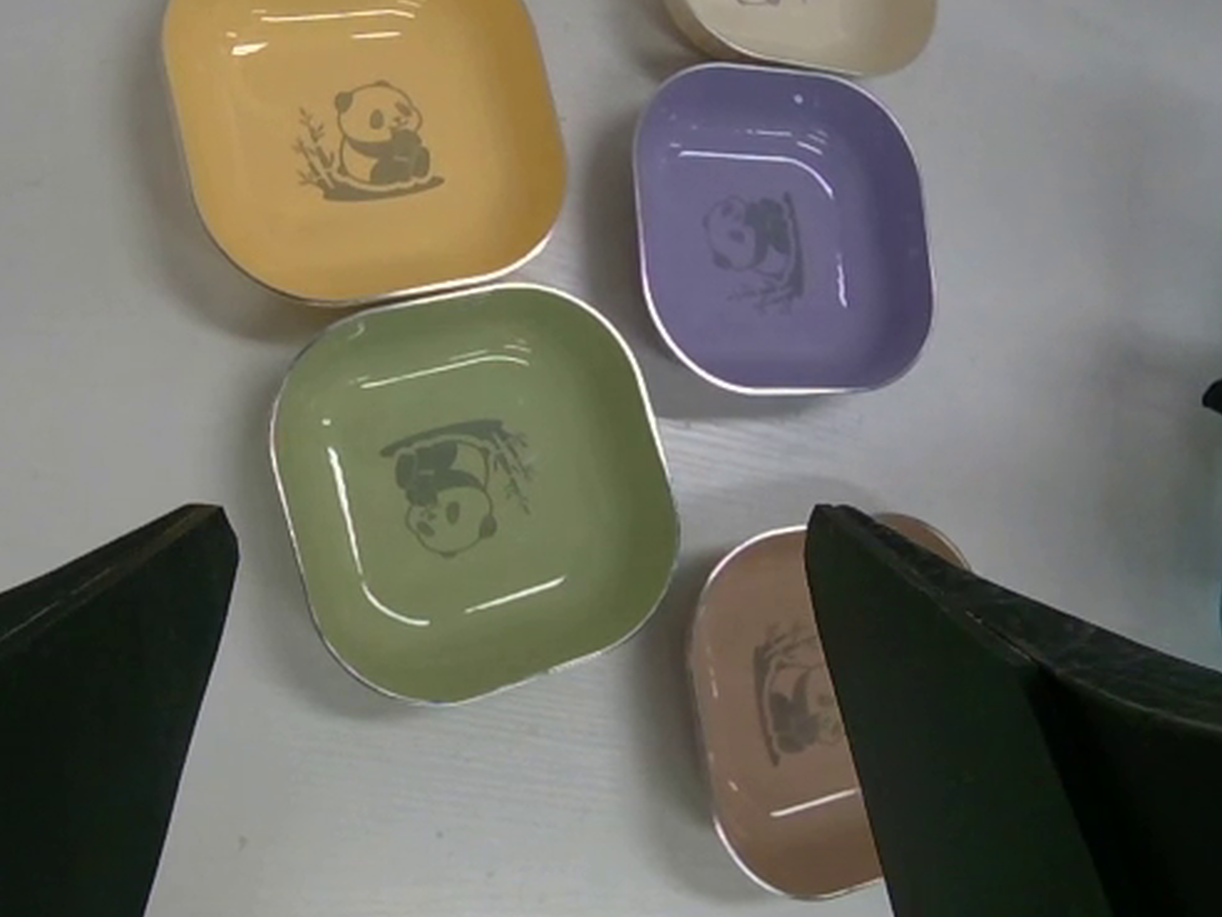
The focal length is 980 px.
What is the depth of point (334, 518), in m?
0.362
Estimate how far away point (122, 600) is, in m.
0.113
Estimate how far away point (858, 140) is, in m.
0.449
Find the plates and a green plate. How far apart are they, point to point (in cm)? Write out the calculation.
Plates: at (473, 495), depth ≈ 38.2 cm
Green plate: at (473, 408), depth ≈ 38.6 cm
Gap in the image plane ≈ 3.4 cm
Depth gap = 38.6 − 38.2 = 0.4 cm
Distance = √(gap in the image plane² + depth gap²) = √(3.4² + 0.4²) = 3.4 cm
